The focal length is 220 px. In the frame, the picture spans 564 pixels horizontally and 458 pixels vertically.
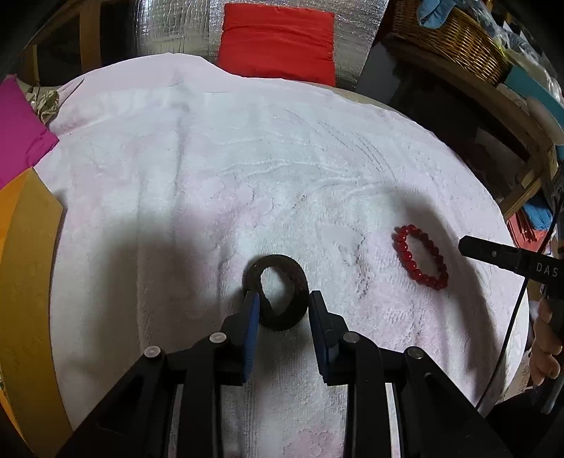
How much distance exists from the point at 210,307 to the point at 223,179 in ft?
0.37

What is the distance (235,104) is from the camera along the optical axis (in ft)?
0.95

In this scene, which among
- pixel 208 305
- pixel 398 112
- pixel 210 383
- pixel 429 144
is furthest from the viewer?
pixel 398 112

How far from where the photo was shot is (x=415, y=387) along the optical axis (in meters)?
0.05

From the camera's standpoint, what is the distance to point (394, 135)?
328mm

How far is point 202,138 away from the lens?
0.22 m

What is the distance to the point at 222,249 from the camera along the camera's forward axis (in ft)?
0.49

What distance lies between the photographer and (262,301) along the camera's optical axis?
0.426 feet

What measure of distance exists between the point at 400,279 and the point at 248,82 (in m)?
0.47

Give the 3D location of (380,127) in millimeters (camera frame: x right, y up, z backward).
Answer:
(183, 214, -331)

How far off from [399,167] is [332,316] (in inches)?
10.07

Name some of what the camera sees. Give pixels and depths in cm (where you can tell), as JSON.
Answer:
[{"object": "red cushion", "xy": [278, 42]}, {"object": "dark ring-shaped bangle", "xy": [278, 282]}, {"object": "wicker basket", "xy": [448, 38]}, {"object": "red bead bracelet", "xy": [421, 257]}, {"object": "pale pink towel", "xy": [246, 169], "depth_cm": 19.5}, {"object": "orange jewelry box", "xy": [25, 275]}]

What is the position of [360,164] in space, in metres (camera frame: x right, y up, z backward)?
(0.094, 0.093, -0.235)

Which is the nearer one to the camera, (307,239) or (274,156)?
(307,239)

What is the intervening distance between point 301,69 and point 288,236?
66.2 cm

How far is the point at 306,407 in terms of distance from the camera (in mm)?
100

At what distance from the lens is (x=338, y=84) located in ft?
2.51

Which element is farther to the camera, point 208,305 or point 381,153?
point 381,153
